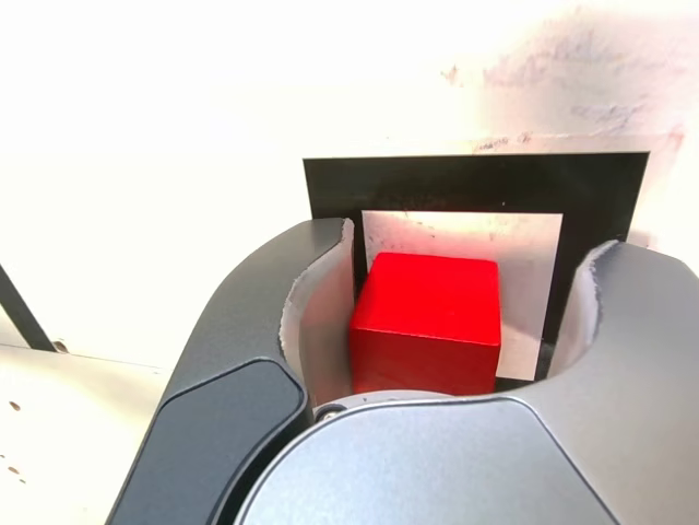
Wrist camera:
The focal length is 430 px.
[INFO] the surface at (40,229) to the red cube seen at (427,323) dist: 17.8 cm.
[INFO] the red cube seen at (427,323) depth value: 11.6 cm.
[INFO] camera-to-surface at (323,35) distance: 11.7 cm.
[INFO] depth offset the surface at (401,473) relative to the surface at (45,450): -27.1 cm.
